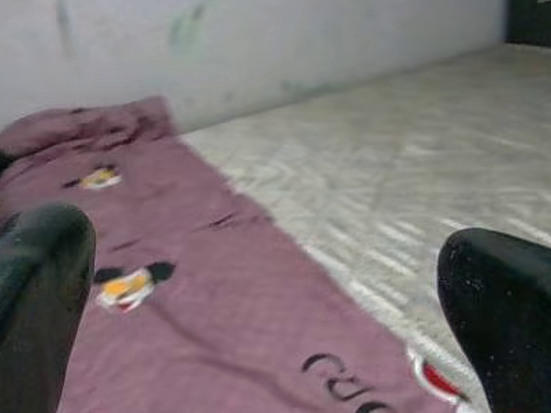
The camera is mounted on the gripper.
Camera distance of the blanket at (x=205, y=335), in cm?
66.9cm from the camera.
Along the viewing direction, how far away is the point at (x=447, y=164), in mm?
The point at (x=447, y=164) sits about 1099mm away.
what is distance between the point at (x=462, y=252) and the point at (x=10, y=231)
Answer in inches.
That's roughly 2.9in.
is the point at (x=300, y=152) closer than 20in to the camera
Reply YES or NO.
NO
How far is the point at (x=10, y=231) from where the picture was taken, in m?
Its depth is about 0.084m.
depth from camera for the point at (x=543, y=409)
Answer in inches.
3.0in.
